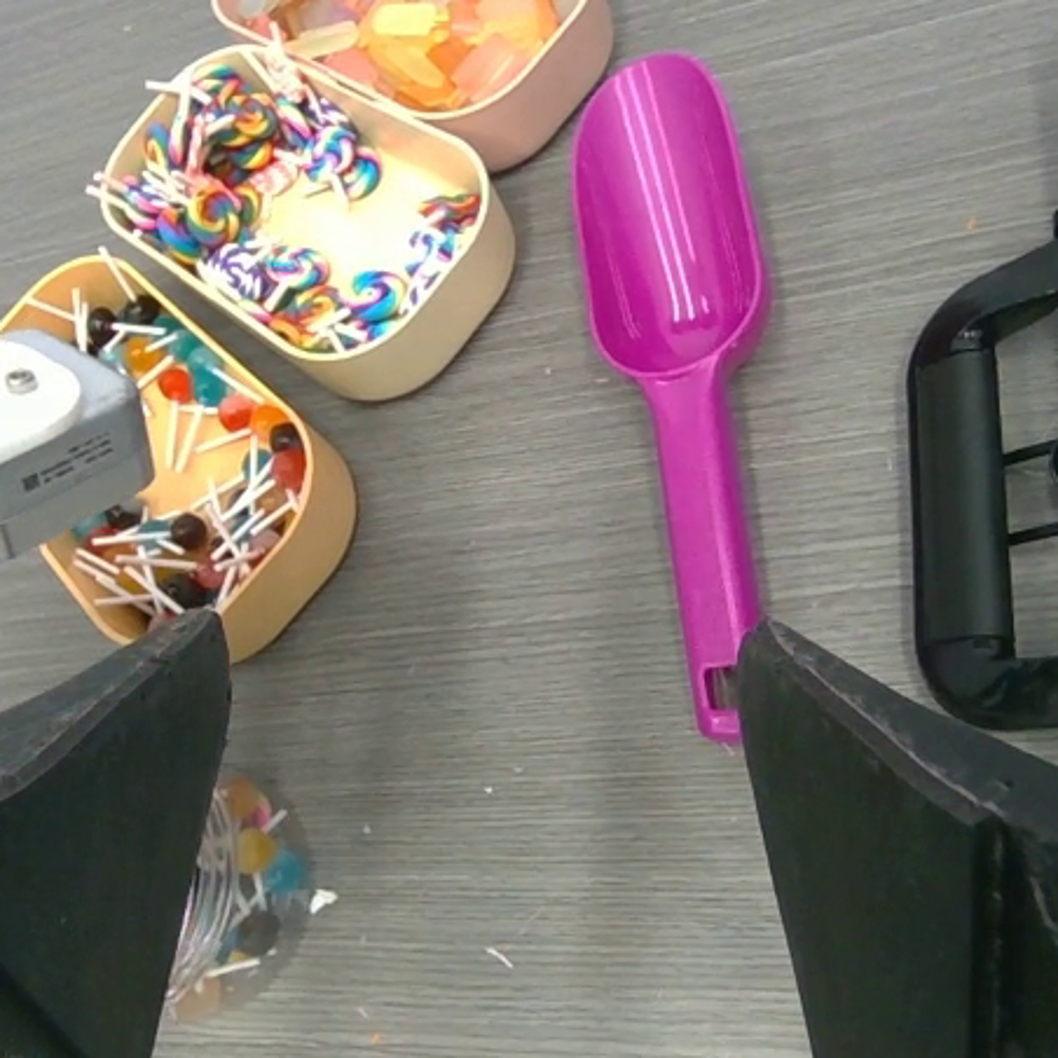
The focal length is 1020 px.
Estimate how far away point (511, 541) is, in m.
0.360
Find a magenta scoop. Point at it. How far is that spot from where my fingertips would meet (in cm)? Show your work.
Where the fingertips would meet: pixel (479, 646), depth ≈ 14.9 cm
Magenta scoop: pixel (675, 265), depth ≈ 34.1 cm
Forward = object depth − fingertip depth = 34.1 − 14.9 = 19.2 cm
Right of the fingertips ≈ 6.2 cm
Down from the fingertips ≈ -10.5 cm
Total distance = √(forward² + right² + down²) = √(19.2² + 6.2² + (-10.5)²) = 22.7 cm
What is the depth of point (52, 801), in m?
0.092
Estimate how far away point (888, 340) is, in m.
0.339
